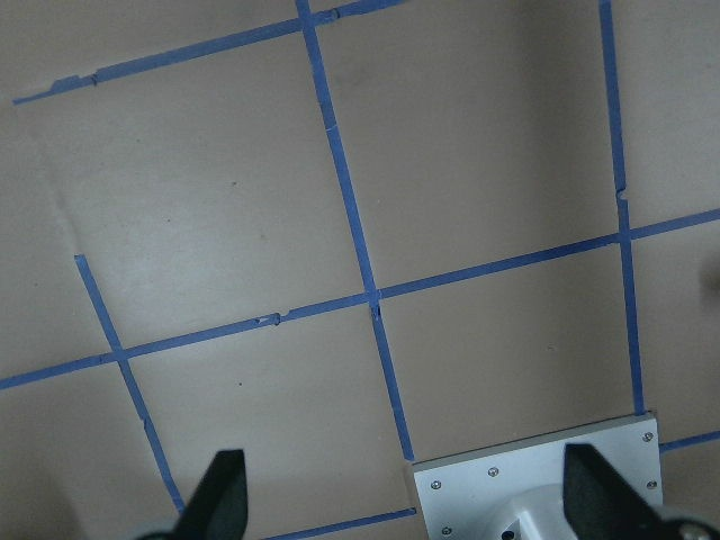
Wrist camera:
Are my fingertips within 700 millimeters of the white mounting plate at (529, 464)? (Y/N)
Y.
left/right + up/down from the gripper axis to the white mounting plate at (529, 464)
158 millimeters right, then 182 millimeters down.
